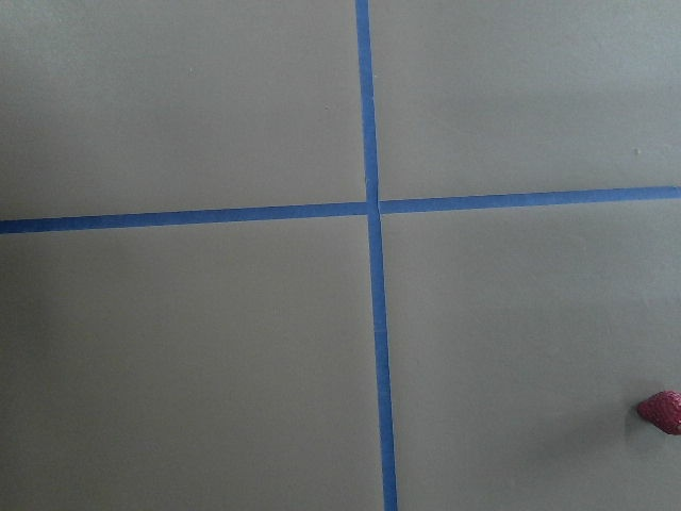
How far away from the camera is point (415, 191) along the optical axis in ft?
1.238

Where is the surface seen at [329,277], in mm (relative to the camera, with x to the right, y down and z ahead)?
(-9, 14, 374)

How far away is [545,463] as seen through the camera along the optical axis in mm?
372

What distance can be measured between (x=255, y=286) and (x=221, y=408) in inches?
3.69

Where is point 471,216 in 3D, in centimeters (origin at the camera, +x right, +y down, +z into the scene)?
(10.0, -3.2, 37.7)

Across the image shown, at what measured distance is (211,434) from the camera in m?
0.368

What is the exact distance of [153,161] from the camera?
1.227 feet

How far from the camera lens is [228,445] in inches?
14.50

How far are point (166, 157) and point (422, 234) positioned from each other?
0.203 metres

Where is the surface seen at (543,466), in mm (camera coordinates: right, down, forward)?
(152, 157, 372)

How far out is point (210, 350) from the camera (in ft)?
1.215

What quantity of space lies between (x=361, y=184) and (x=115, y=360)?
22.6cm

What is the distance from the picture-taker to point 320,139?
377mm

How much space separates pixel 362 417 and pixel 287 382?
0.202 feet

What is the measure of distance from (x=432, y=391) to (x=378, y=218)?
5.36 inches

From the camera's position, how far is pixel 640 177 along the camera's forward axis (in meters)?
0.380

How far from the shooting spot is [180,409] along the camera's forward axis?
1.209ft

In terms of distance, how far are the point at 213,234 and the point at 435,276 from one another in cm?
17.1
